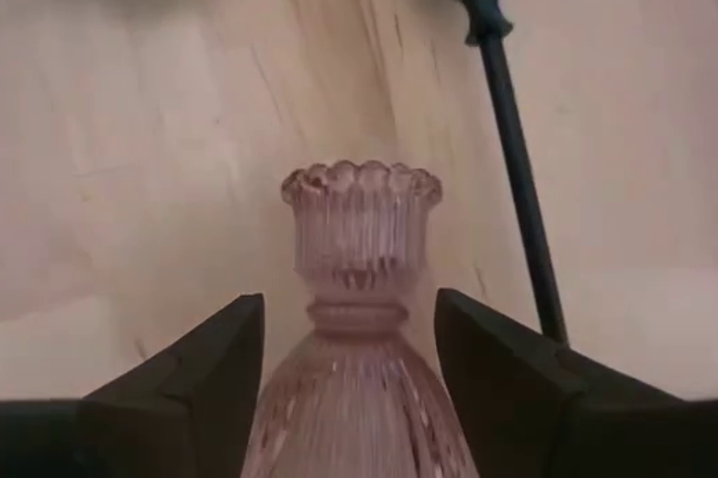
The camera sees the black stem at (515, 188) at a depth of 5.0in.
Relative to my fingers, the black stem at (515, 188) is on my right.
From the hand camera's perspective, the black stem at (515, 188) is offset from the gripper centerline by 0.9in up.
